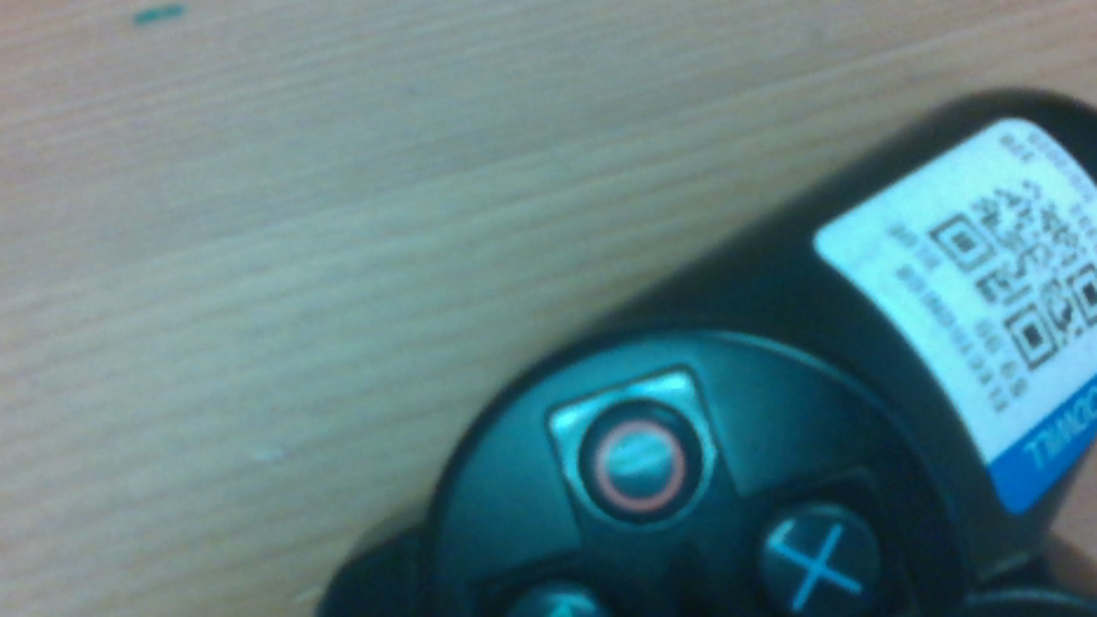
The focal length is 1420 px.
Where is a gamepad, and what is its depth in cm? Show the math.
Location: (712, 502)
Edges: (347, 562), (1056, 508)
Apparent span = sqrt((1056 - 347)**2 + (562 - 508)**2) = 711 px
Actual span ~ 6.3 cm
Depth = focal length * actual span / apparent span = 1420 * 6.3 / 711 = 12.6 cm
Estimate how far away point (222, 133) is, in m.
0.16
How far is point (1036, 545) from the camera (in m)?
0.12
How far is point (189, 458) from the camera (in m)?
0.16
